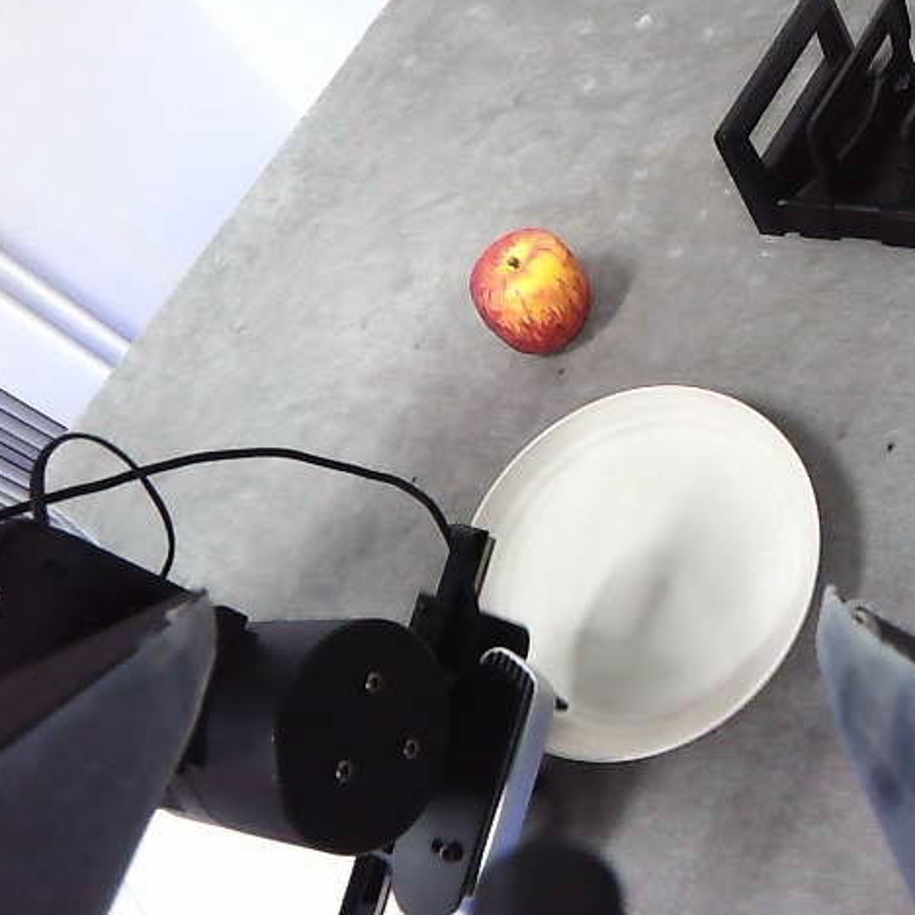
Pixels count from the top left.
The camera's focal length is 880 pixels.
- If the camera pans left, does the plate at <650, 522> leave the frame earlier or later than whatever is at the centre right now?
- Earlier
- Which side of the image centre has room free of the plate at <650, 522>, left or right?
- Left
